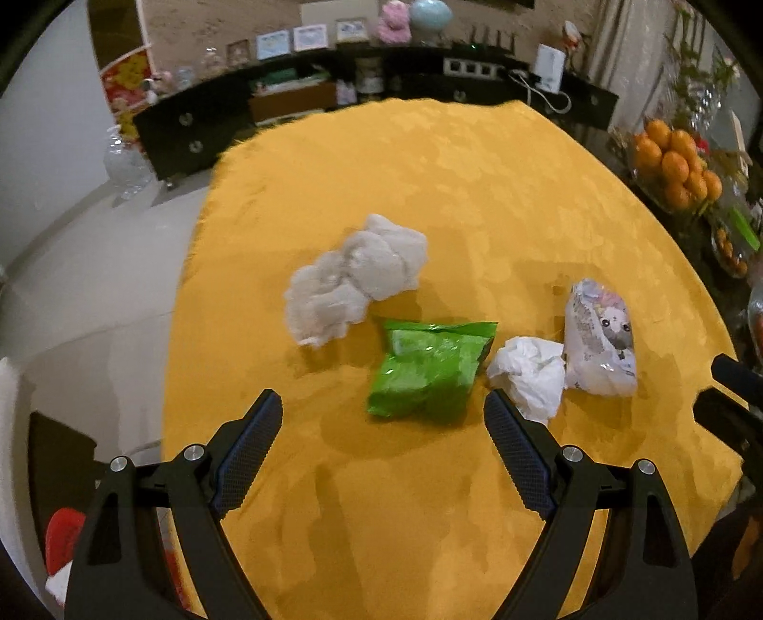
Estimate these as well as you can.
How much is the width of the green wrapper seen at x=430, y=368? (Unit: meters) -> 0.049 m
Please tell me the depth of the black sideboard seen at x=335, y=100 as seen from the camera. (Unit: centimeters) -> 96.4 cm
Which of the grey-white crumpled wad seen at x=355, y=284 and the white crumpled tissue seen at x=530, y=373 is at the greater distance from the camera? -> the grey-white crumpled wad
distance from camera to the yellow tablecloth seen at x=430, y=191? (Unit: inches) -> 9.8 in
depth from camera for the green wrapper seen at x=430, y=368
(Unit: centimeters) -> 14.1 cm
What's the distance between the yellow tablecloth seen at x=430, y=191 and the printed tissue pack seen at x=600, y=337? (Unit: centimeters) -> 19.1 cm
